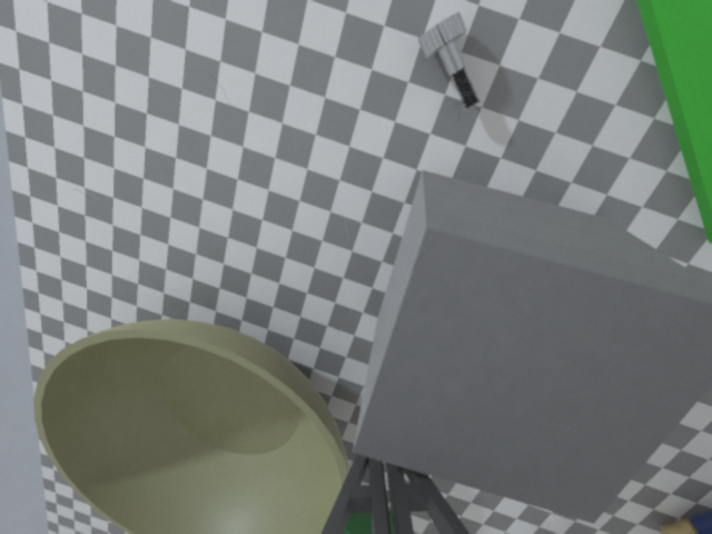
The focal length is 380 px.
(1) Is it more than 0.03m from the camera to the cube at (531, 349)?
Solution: yes
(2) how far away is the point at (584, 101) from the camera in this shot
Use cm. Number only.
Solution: 10.6
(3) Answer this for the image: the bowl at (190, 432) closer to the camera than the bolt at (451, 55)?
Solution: no
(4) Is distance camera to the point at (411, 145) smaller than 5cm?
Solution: no
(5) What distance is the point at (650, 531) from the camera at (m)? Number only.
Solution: 0.169
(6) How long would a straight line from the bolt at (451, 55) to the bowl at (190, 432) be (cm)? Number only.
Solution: 19.1
